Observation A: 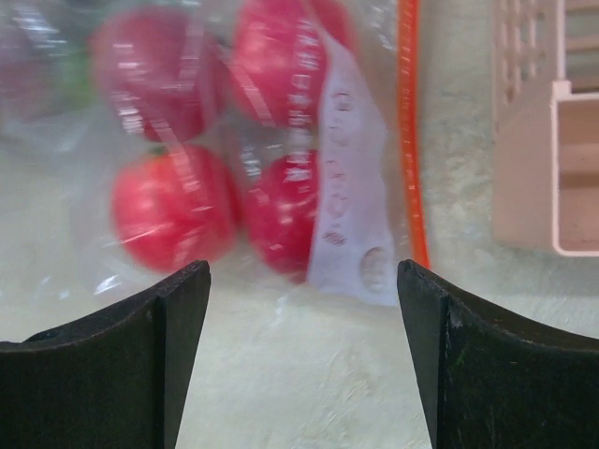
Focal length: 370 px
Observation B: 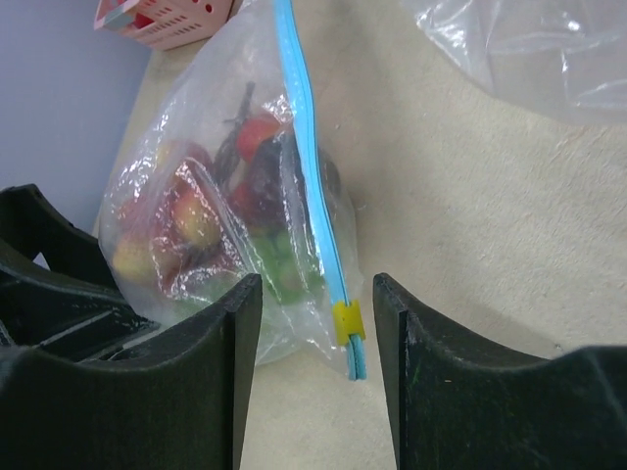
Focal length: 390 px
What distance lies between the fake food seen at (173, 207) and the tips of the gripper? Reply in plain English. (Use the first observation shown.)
Distance from the claw tips to the fake food seen at (173, 207) is estimated at 0.093 m.
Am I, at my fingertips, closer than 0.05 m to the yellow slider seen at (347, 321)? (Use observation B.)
Yes
